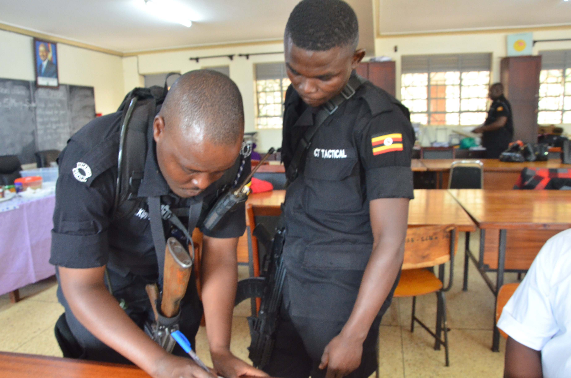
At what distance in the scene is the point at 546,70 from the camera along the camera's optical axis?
7812 millimetres

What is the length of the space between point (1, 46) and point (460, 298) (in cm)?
737

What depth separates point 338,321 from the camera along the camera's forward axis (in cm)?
111

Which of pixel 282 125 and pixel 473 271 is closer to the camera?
pixel 282 125

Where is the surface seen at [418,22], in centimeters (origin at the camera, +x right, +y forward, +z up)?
(253, 719, 315)

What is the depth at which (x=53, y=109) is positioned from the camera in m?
6.89

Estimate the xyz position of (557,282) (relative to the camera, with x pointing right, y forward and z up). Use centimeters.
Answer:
(62, 86, -21)

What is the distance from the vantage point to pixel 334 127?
1.08 m

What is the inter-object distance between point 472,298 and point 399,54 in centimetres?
646

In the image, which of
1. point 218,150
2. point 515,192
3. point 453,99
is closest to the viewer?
point 218,150

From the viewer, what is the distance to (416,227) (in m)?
1.82

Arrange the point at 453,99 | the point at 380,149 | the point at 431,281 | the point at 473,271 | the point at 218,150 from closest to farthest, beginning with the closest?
1. the point at 218,150
2. the point at 380,149
3. the point at 431,281
4. the point at 473,271
5. the point at 453,99

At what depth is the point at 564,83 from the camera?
25.6ft

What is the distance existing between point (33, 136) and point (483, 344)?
7.15 m

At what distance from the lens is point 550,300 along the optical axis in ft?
2.86

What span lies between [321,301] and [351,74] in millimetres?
662

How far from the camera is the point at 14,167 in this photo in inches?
209

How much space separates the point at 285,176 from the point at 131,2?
544cm

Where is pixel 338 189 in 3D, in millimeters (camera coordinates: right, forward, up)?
(151, 1070, 0)

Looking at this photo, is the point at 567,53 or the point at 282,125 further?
the point at 567,53

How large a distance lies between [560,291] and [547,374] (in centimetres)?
19

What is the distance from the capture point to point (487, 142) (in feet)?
19.9

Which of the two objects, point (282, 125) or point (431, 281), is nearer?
point (282, 125)
